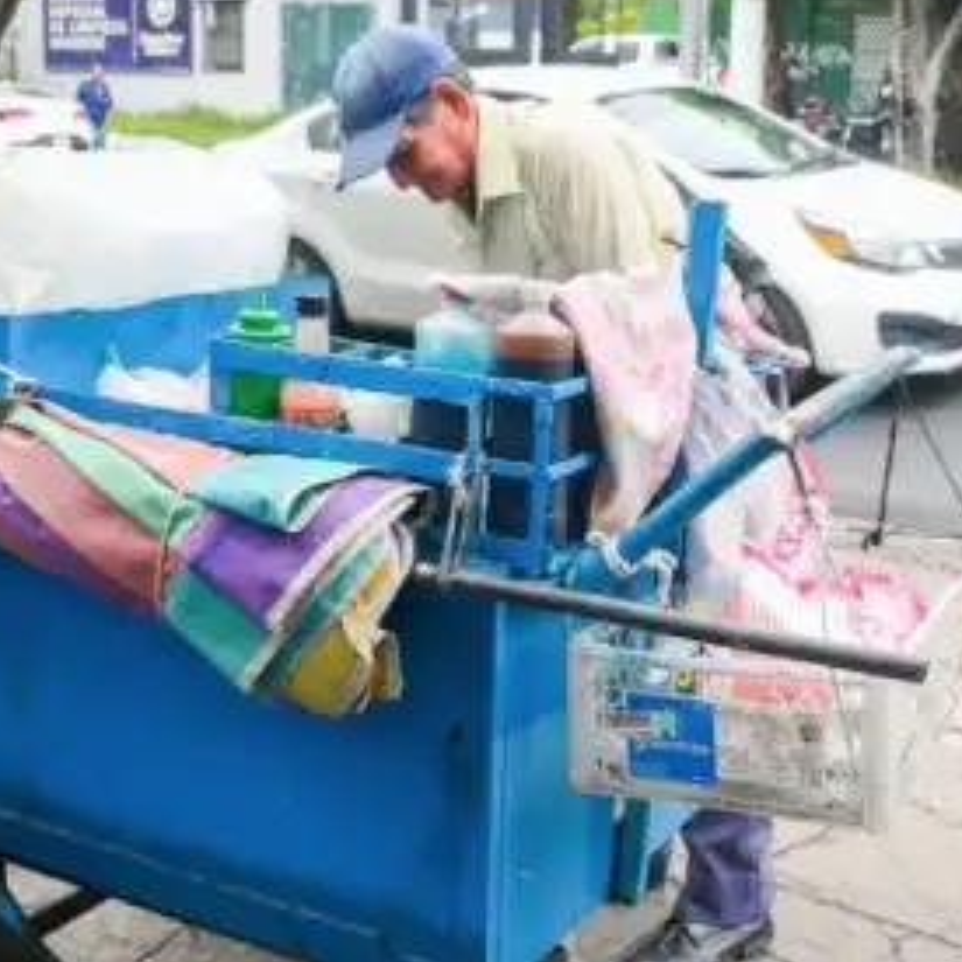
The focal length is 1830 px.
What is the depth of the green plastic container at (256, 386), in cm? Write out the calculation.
Opposite edges: (265, 299), (246, 417)
True span ≈ 17.7 cm
Span in the image = √((265 − 246)² + (417 − 299)²) = 120 px
Depth = focal length × true span ÷ span in the image = 1830 × 17.7 ÷ 120 = 269.9 cm
